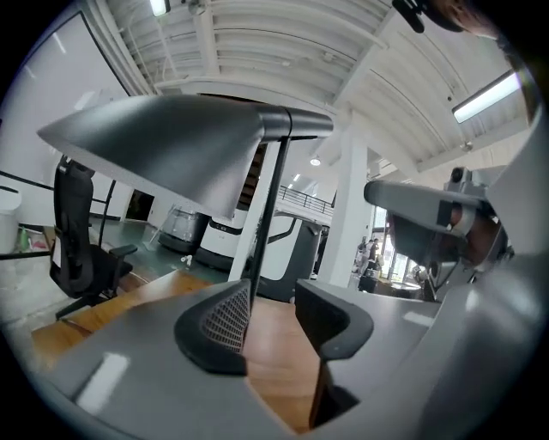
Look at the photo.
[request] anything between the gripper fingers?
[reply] The thin dark post that supports the grey curved shade appears to be between the fingers.
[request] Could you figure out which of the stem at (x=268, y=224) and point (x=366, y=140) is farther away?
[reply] point (x=366, y=140)
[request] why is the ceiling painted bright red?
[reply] It isn't red, it's white.
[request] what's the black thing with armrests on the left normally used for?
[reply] It's an office chair, used for sitting on.
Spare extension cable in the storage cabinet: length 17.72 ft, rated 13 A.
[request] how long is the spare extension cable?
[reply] 17.72 ft
